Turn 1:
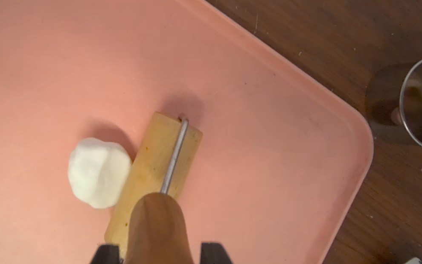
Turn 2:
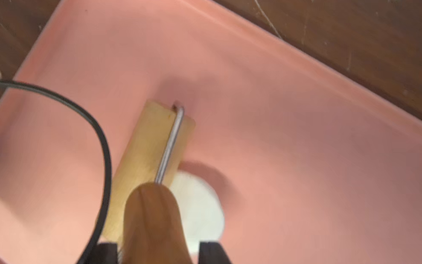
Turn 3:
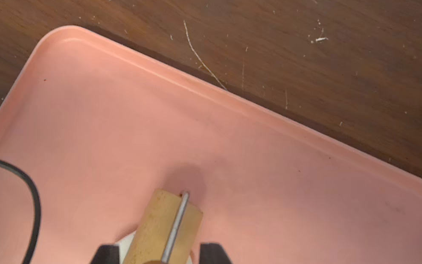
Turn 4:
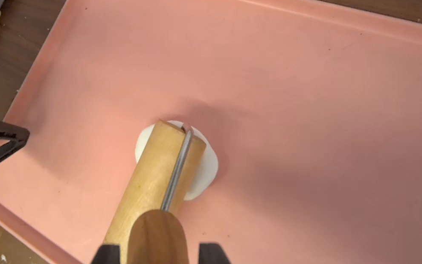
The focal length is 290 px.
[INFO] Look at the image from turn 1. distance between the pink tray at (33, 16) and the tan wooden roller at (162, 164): 14.4 cm.
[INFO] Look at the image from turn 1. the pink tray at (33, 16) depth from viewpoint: 19.0 cm.
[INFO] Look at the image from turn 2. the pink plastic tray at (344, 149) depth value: 26.3 cm.
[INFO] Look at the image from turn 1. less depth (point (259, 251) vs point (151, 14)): Point (151, 14).
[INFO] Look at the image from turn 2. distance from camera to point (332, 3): 26.6 cm.
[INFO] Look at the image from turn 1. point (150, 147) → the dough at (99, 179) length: 4.6 cm.
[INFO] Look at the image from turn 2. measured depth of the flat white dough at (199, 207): 21.8 cm.
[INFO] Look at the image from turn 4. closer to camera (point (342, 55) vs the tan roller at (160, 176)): The tan roller at (160, 176).
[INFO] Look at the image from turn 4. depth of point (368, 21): 27.1 cm.
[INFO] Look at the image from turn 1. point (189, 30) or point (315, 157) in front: Point (189, 30).
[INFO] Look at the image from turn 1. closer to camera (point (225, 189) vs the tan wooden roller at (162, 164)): The tan wooden roller at (162, 164).
